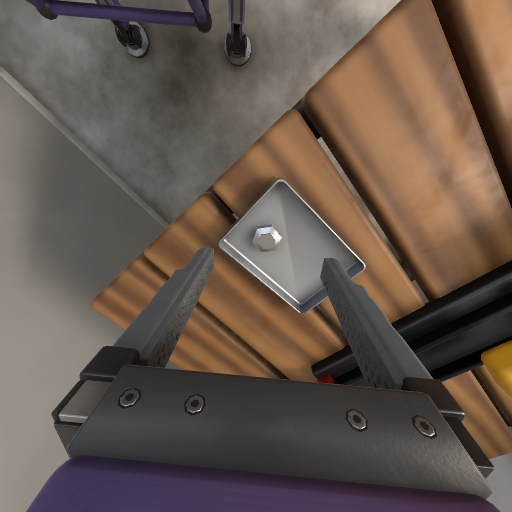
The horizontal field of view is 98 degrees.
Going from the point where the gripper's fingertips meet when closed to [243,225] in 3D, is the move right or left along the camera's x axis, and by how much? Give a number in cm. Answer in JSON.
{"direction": "left", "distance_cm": 2.2}

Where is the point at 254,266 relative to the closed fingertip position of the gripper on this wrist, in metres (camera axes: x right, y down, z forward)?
(-0.011, 0.007, 0.082)

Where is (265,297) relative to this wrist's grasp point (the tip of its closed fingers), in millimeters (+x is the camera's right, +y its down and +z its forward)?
(3, 45, 104)

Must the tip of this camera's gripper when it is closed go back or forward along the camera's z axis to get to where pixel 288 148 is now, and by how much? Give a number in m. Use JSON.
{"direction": "forward", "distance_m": 0.033}

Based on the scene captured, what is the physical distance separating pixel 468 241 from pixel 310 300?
176mm

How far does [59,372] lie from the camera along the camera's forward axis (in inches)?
16.30

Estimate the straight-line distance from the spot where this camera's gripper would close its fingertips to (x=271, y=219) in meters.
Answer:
0.073

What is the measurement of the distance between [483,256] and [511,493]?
0.659m

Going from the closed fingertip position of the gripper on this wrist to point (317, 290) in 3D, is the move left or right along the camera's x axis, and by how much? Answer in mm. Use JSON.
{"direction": "right", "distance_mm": 64}

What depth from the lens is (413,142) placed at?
0.644 ft

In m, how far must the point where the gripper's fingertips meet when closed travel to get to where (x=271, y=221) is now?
0.073

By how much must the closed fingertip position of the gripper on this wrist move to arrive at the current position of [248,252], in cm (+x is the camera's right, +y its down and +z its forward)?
(-1.7, -0.9, 7.6)

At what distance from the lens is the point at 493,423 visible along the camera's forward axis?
372 millimetres

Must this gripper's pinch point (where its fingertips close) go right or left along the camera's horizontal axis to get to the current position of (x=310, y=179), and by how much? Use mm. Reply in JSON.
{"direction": "right", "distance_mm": 43}

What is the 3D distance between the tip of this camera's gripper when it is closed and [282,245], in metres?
0.076

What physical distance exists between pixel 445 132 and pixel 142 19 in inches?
22.36

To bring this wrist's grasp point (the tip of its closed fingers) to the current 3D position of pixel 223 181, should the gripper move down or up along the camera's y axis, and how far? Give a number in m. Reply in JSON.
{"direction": "up", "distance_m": 0.077}

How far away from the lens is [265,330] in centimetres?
29.5

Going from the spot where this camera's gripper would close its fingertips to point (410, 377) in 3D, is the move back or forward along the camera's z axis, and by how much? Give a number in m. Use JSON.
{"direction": "back", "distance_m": 0.096}

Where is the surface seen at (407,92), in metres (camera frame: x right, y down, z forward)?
(0.123, -0.133, 0.181)
